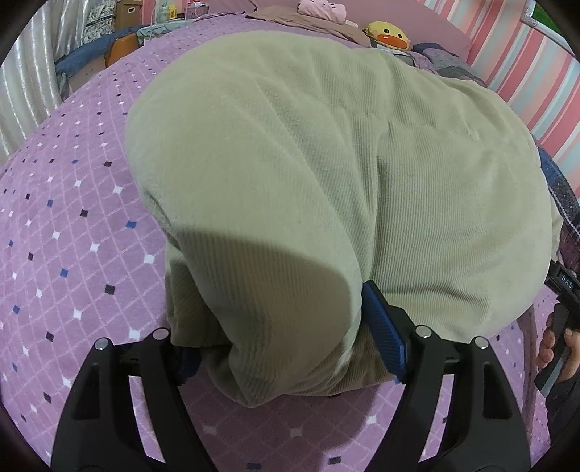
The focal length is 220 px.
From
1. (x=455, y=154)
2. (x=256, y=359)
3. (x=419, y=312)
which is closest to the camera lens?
(x=256, y=359)

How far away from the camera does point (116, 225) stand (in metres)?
0.124

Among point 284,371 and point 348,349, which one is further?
point 348,349

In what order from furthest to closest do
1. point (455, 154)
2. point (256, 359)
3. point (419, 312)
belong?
point (455, 154) > point (419, 312) > point (256, 359)

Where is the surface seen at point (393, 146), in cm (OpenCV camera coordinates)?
(6.8, -5.6, 12.8)

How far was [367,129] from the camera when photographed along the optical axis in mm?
127

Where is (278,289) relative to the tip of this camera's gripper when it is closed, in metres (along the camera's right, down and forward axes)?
(-0.003, -0.018, -0.069)

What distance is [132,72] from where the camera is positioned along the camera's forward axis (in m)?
0.254

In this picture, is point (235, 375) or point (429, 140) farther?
point (429, 140)

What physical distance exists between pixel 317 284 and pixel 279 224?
0.075 feet

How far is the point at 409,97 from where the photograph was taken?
5.58 inches

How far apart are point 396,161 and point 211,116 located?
111 mm

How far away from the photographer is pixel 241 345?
6.1 cm

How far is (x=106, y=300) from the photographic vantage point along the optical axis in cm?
9.9

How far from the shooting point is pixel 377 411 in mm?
103

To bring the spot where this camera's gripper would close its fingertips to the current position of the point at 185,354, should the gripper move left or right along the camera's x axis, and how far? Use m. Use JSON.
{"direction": "left", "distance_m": 0.036}

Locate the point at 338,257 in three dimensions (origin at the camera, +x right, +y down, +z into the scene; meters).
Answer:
(0.017, 0.009, 0.079)

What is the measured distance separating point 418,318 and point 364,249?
0.182 ft

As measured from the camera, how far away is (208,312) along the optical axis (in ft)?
0.229

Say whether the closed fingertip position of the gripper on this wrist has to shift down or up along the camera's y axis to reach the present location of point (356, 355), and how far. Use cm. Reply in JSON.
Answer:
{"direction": "down", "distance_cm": 2.4}

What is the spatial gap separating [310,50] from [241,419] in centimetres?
24.1

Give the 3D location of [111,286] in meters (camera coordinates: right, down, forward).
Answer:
(-0.112, 0.034, 0.105)

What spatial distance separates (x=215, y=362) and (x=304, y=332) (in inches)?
1.43

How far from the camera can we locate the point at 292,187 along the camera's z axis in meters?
0.072

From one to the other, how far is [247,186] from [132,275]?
0.107 meters

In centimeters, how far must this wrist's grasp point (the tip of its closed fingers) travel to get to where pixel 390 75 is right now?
19.3
